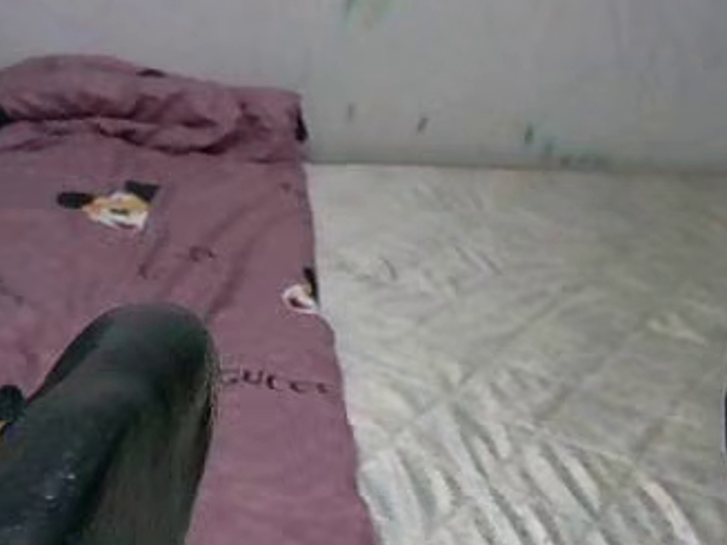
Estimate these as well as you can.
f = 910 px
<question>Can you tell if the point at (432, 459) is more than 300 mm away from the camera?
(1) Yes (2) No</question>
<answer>(1) Yes</answer>
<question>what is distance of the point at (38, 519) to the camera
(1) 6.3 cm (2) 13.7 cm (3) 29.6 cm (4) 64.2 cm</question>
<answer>(1) 6.3 cm</answer>
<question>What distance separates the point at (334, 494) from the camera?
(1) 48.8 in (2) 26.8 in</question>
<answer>(2) 26.8 in</answer>
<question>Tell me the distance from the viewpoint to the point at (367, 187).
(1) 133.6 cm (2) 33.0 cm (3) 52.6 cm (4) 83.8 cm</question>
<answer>(1) 133.6 cm</answer>
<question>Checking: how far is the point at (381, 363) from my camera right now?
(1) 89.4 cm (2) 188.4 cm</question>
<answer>(1) 89.4 cm</answer>
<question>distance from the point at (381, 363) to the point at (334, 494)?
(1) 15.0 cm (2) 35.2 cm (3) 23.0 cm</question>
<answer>(3) 23.0 cm</answer>
